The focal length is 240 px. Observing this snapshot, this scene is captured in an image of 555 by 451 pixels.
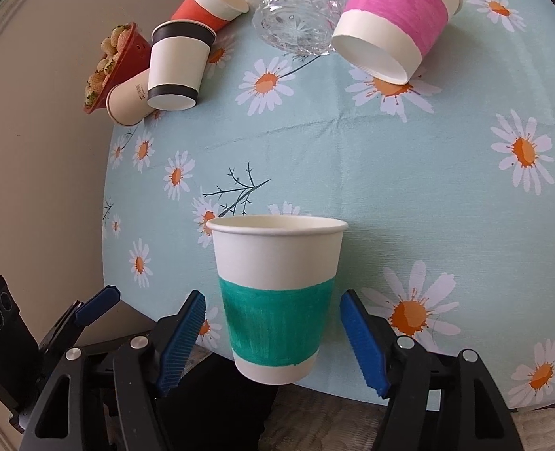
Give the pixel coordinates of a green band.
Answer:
(275,296)

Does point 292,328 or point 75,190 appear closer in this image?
point 292,328

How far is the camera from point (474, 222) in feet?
0.358

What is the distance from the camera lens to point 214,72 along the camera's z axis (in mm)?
224

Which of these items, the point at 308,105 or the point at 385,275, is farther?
the point at 308,105

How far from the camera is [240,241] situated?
103 millimetres

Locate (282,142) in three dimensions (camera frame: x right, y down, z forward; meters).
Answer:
(0.004, -0.064, 0.179)

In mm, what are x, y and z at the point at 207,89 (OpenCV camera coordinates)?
(-76, -149, 228)

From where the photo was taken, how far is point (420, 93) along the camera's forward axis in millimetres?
125

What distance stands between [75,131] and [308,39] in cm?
70.1

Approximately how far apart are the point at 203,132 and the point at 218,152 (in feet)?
0.121

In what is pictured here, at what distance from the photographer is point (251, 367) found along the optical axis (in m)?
0.119

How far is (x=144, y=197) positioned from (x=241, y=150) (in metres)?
0.167

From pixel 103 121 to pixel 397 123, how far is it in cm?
78.2

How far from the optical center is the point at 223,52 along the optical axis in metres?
0.220

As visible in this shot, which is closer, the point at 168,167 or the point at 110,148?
the point at 168,167

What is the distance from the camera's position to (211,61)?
231 millimetres

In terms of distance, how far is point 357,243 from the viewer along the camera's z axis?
149 millimetres
